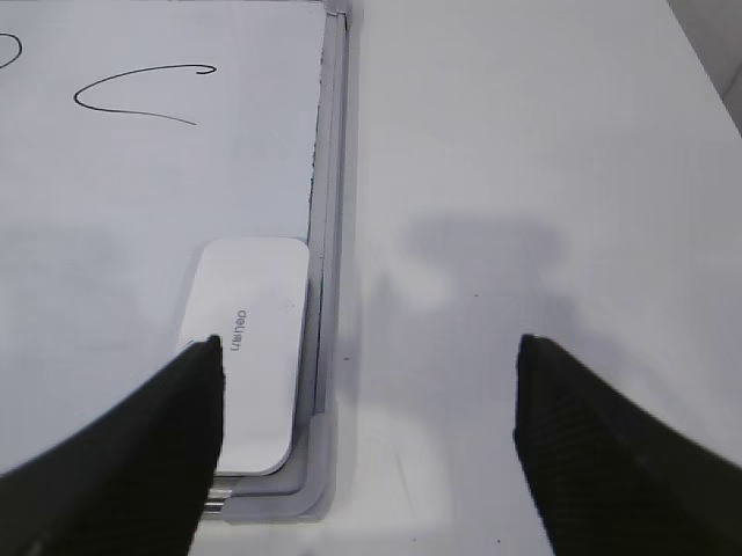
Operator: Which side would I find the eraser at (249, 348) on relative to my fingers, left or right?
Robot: left
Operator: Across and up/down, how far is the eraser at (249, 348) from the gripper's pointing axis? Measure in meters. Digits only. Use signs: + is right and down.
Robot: [-0.056, 0.084]
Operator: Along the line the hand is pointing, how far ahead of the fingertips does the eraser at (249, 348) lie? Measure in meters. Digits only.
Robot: 0.139
